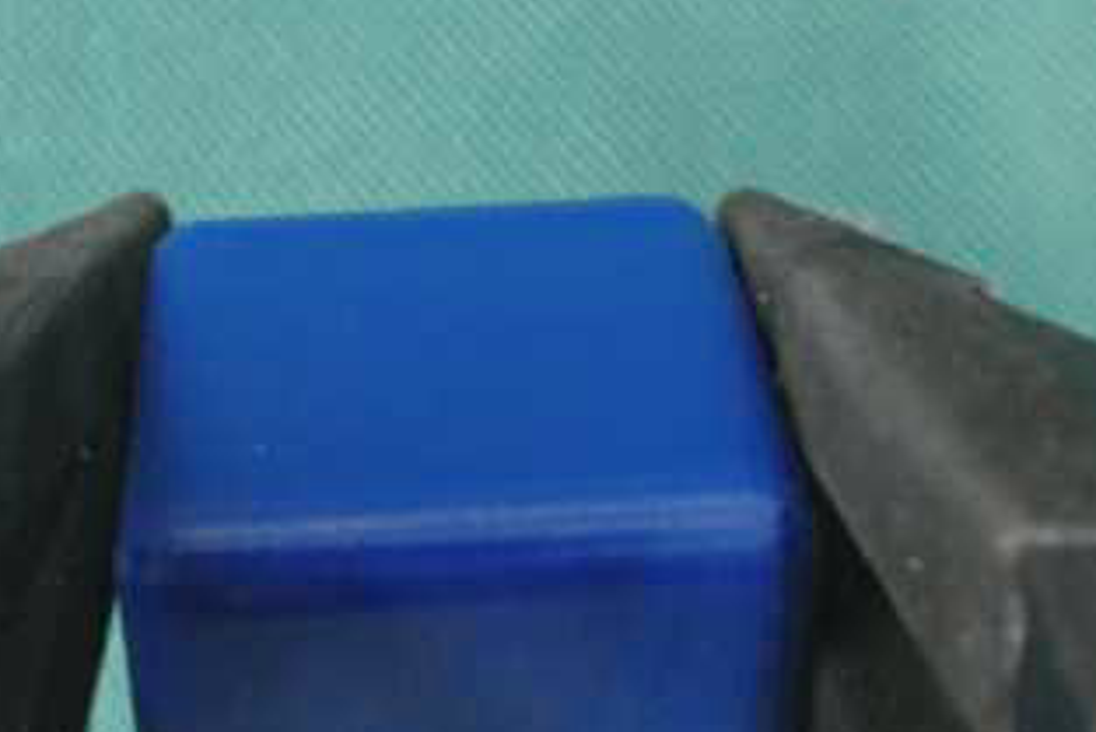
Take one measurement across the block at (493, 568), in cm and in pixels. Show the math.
Real size ≈ 3.5 cm
Endpoints: (120, 571), (803, 566)
Apparent size = √((803 - 120)² + (571 - 566)²) = 683 px
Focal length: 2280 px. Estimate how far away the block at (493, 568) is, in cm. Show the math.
Depth = focal length · real size / apparent size = 2280 · 3.5 / 683 = 11.7 cm
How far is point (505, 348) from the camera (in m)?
0.130
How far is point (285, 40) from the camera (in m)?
0.229
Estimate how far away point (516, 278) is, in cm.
13.5
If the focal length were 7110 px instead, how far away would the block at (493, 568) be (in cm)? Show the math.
Depth = focal length · real size / apparent size = 7110 · 3.5 / 683 = 36.4 cm
